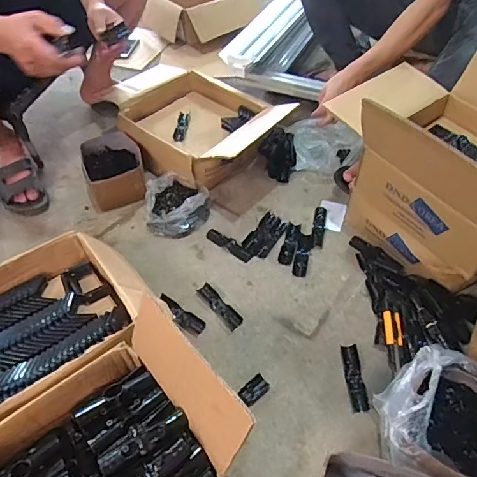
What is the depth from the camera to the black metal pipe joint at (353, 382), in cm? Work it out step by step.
Edge pixels: (347, 346), (361, 412)
Actual size across the line of sight ~ 12.9 cm
Size in the image = sqrt((361 - 347)**2 + (412 - 346)**2) = 67 px
Focal length ~ 440 px
Depth = focal length * actual size / size in the image = 440 * 12.9 / 67 = 84.7 cm
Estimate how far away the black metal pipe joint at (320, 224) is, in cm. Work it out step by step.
Edge pixels: (321, 206), (316, 247)
Actual size across the line of sight ~ 10.3 cm
Size in the image = sqrt((321 - 316)**2 + (247 - 206)**2) = 41 px
Depth = focal length * actual size / size in the image = 440 * 10.3 / 41 = 110.5 cm
